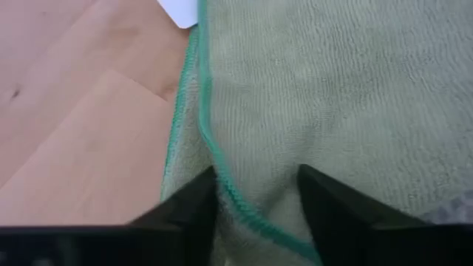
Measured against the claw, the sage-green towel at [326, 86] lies right.
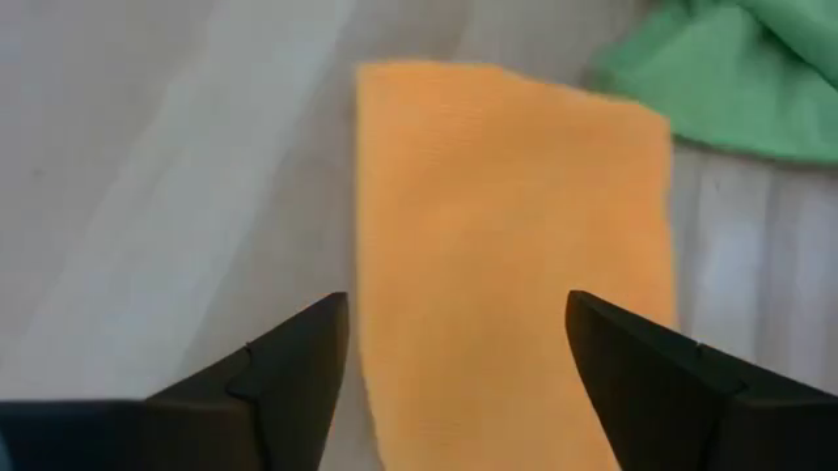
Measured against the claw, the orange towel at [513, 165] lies right.
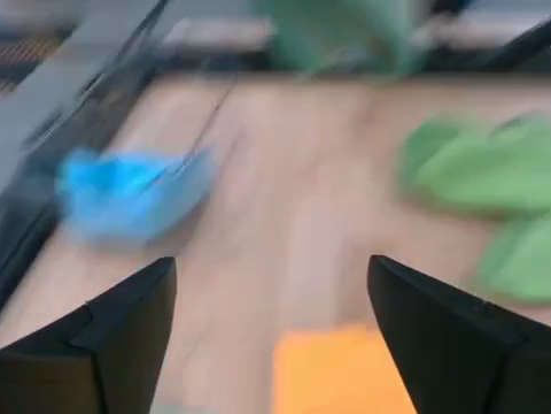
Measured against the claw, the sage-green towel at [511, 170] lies right.
